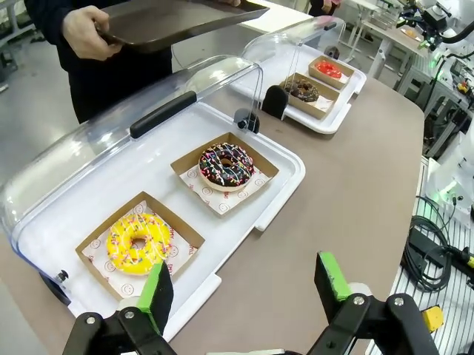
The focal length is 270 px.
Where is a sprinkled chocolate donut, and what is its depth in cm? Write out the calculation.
Location: (226, 166)
Edge pixels: (208, 148), (244, 185)
Size in pixels = sqrt((244 - 208)**2 + (185 - 148)**2) = 52 px
Real size ~ 8.9 cm
Depth = focal length * real size / size in pixels = 270 * 8.9 / 52 = 46.2 cm
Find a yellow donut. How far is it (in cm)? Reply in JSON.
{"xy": [129, 259], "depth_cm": 33.0}
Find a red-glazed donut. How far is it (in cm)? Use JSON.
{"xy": [326, 68], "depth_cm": 76.2}
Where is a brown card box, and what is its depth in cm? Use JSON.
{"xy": [176, 223], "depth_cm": 38.8}
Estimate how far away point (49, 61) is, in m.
2.332
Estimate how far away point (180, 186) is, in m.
0.452
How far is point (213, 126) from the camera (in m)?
0.552
